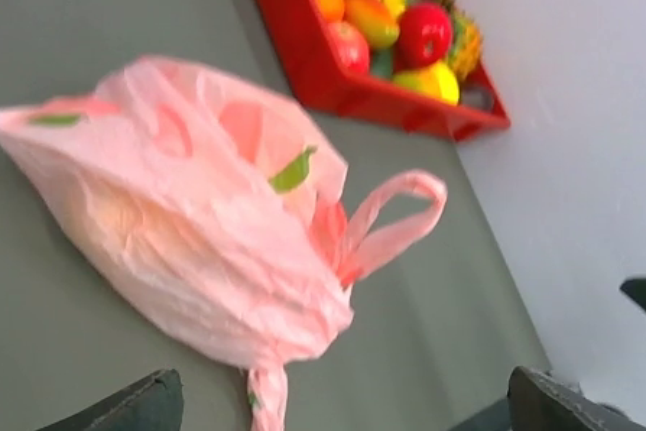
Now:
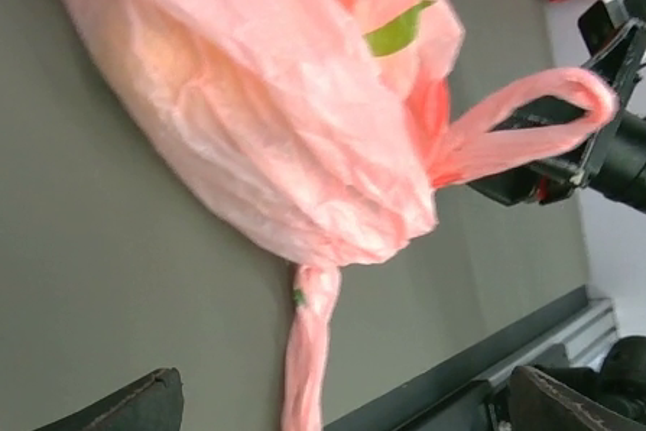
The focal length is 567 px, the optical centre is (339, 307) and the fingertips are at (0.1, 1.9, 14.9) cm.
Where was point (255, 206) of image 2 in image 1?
[199, 321]
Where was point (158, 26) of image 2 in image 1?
[105, 193]
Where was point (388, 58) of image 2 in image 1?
[290, 194]
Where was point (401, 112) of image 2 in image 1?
[302, 229]
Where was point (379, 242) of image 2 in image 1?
[309, 337]
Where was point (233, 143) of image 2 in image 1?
[172, 272]
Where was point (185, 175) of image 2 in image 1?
[140, 305]
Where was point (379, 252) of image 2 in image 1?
[311, 347]
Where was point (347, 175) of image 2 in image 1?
[268, 284]
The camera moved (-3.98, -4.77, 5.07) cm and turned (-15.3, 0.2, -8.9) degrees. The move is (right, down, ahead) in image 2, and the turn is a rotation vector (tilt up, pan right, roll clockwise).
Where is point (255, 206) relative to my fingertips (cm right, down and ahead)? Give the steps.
Match in image 1: (199, 321)
Lens distortion: small
Without the rotation = (199, 321) rotated by (15.3, -0.2, 8.9) degrees = (204, 144)
Disparity in y = 144 - 206 = -62 px
Pixels from centre = 144 - 307 = -163 px
Depth = (focal length * move down - pixels from centre * move ahead) / disparity = (567 * (-4.77) - (-163) * 5.07) / (-62) = (-2704.59 - (-826.41)) / (-62) = -1878.18 / (-62) = 30.3 cm
Right of the camera = (x - centre x) * depth / focal length = (255 - 339) * 30.3 / 567 = -4.5 cm
Down from the camera = (y - centre y) * depth / focal length = (206 - 307) * 30.3 / 567 = -5.4 cm
From the fingertips = (right, down, depth) - fingertips = (-4.5, -5.4, 30.3) - (0.1, 1.9, 14.9) = (-4.6, -7.3, 15.4) cm
Between the fingers? no
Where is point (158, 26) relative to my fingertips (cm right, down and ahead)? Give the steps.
Match in image 1: (105, 193)
Lens distortion: small
Without the rotation = (105, 193) rotated by (15.3, -0.2, 8.9) degrees = (113, -18)
Disparity in x = 113 - 158 = -45 px
Pixels from centre = 113 - 339 = -226 px
Depth = (focal length * move right - pixels from centre * move ahead) / disparity = (567 * (-3.98) - (-226) * 5.07) / (-45) = (-2256.66 - (-1145.82)) / (-45) = -1110.84 / (-45) = 24.7 cm
Right of the camera ≈ -8.0 cm
Down from the camera ≈ -12.4 cm
From the fingertips = (right, down, depth) - fingertips = (-8.0, -12.4, 24.7) - (0.1, 1.9, 14.9) = (-8.1, -14.3, 9.8) cm
Between the fingers? no
